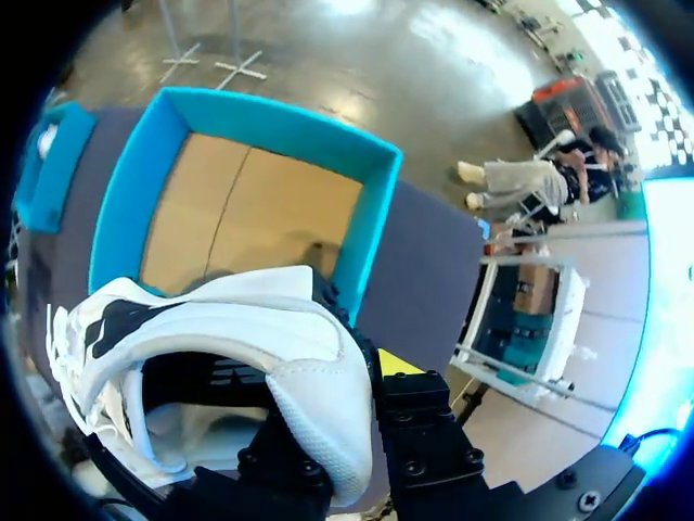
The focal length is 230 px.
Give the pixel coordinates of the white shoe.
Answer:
[249, 335]

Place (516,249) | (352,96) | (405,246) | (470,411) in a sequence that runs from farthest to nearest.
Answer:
(470,411) > (516,249) > (352,96) > (405,246)

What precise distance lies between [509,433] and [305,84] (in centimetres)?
273.4

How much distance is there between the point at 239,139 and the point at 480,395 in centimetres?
211.3

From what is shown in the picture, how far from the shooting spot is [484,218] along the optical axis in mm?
1492

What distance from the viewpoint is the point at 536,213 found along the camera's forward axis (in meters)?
1.58

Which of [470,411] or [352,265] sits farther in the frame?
[470,411]

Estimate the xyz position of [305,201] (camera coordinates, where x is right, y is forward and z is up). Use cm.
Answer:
(-9.3, 35.5, 10.7)

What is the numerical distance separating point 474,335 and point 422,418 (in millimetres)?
1529

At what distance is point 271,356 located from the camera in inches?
2.62

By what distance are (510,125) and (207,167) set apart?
105.07 inches

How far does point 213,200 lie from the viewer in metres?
0.30

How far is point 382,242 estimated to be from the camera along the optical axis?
0.41 metres

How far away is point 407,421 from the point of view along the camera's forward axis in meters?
0.06

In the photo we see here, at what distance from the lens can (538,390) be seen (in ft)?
2.53

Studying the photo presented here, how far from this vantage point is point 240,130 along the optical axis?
27.2 cm

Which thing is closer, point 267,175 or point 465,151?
point 267,175

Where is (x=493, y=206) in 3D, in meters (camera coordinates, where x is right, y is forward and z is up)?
(0.919, 1.368, 0.420)
